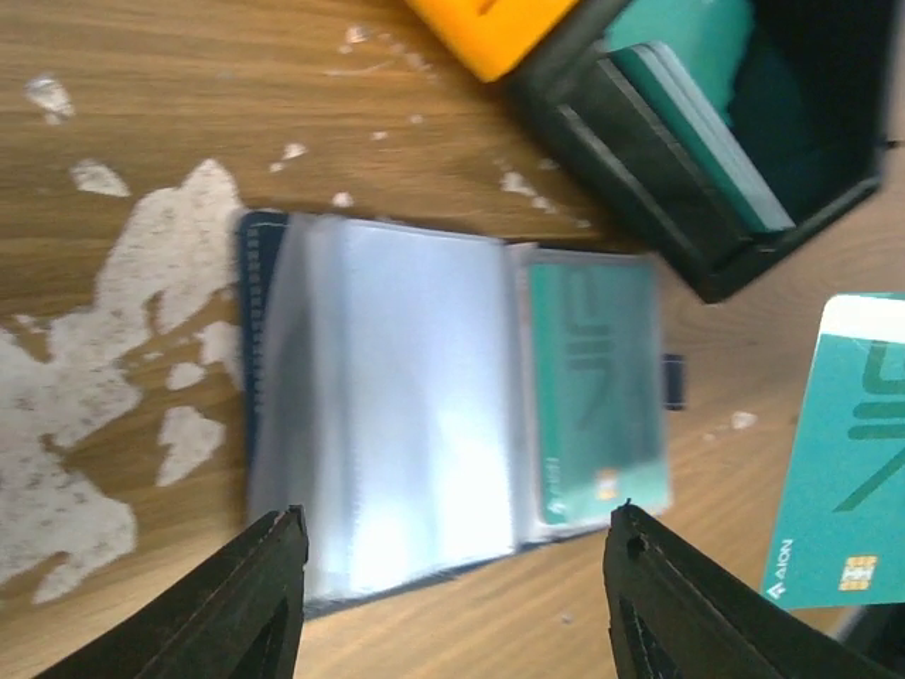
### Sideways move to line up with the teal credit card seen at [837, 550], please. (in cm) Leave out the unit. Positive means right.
9.8

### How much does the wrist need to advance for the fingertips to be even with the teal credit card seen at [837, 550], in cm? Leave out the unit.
3.3

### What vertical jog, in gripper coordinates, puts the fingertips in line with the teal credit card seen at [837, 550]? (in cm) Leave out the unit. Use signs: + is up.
-3.6

